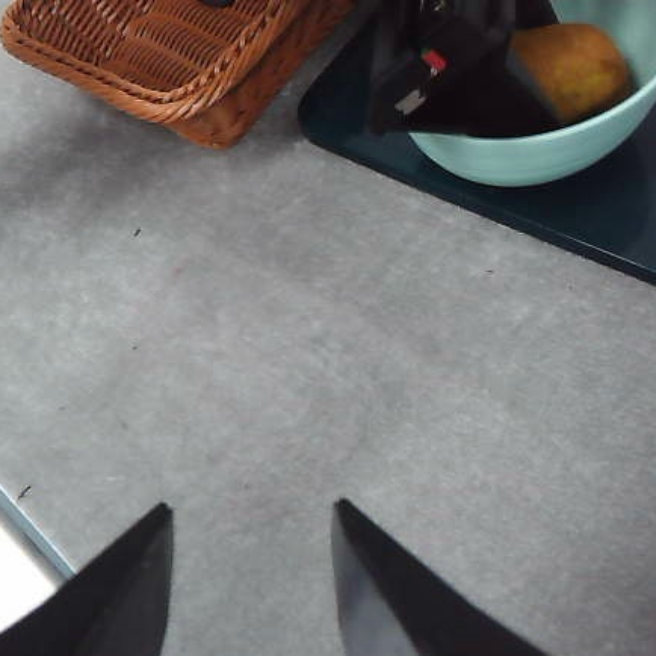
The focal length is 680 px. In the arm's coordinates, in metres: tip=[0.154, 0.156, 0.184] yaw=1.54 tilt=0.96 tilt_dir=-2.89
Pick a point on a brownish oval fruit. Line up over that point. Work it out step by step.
Brownish oval fruit: at (572, 59)
Going straight down, the gripper lands at: (408, 650)
Gap right in the image ≈ 0.100 m
Gap up in the image ≈ 0.217 m
Image right, in the arm's axes = (cos(yaw), sin(yaw)) = (cos(1.54), sin(1.54)) = (0.031, 1.000)
Image up, in the arm's axes = (-sin(yaw), cos(yaw)) = (-1.000, 0.031)
Move = gap right × image right + gap up × image up = 0.100 × (0.031, 1.000) + 0.217 × (-1.000, 0.031) = (-0.214, 0.107) m
New position = tip + move = (0.154, 0.156) + (-0.214, 0.107) = (-0.060, 0.263) m
Length of the move = √((-0.214)² + 0.107²) = 0.239 m
Lined up before moving (within 0.02 m)? 0.239 ≥ 0.02, so no
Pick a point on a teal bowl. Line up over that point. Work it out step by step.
Teal bowl: at (649, 29)
Going straight down, the gripper lands at: (408, 650)
Gap right in the image ≈ 0.134 m
Gap up in the image ≈ 0.228 m
Image right, in the arm's axes = (cos(yaw), sin(yaw)) = (cos(1.54), sin(1.54)) = (0.031, 1.000)
Image up, in the arm's axes = (-sin(yaw), cos(yaw)) = (-1.000, 0.031)
Move = gap right × image right + gap up × image up = 0.134 × (0.031, 1.000) + 0.228 × (-1.000, 0.031) = (-0.224, 0.141) m
New position = tip + move = (0.154, 0.156) + (-0.224, 0.141) = (-0.070, 0.297) m
Length of the move = √((-0.224)² + 0.141²) = 0.265 m
Lined up before moving (within 0.02 m)? 0.265 ≥ 0.02, so no
